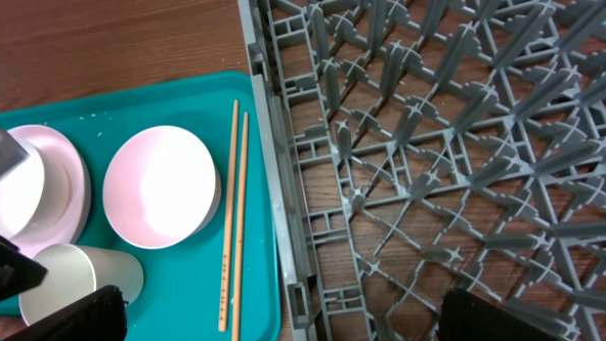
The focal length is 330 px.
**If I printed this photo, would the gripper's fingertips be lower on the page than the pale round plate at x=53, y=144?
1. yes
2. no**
1

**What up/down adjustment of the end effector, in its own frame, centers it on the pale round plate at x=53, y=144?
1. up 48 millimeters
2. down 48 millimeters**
2

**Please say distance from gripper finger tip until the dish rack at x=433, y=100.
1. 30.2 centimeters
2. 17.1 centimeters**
1

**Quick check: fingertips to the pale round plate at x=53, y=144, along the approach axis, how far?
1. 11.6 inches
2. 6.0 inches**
1

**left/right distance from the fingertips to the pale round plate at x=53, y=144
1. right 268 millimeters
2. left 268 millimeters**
2

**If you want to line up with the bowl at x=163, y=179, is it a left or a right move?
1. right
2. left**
2

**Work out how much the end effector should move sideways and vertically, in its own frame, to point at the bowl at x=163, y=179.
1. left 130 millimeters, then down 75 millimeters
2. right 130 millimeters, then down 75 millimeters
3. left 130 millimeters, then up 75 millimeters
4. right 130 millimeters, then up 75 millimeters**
1

